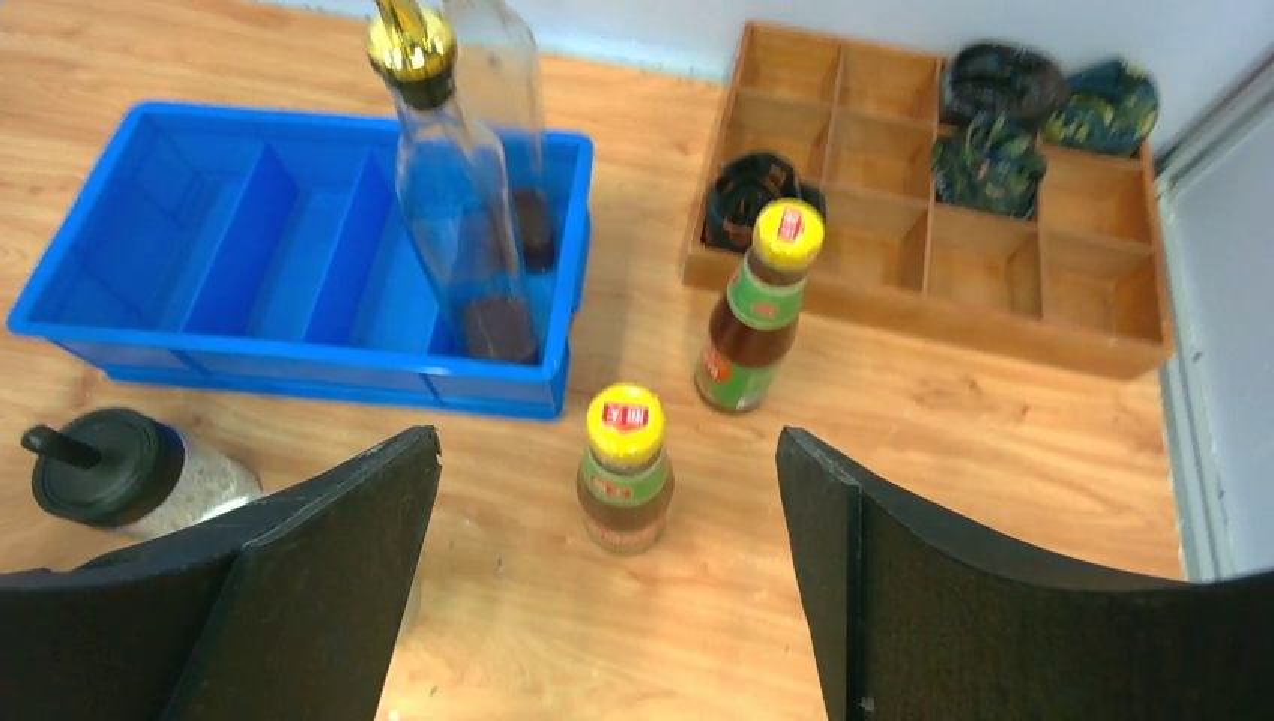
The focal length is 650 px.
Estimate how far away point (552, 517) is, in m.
0.43
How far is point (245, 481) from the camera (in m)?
0.42
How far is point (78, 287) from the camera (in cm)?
43.1
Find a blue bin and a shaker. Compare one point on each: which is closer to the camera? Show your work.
Blue bin: at (227, 278), depth ~ 46.5 cm
Shaker: at (129, 479), depth ~ 32.9 cm
Compare the depths: 32.9 < 46.5
Answer: shaker
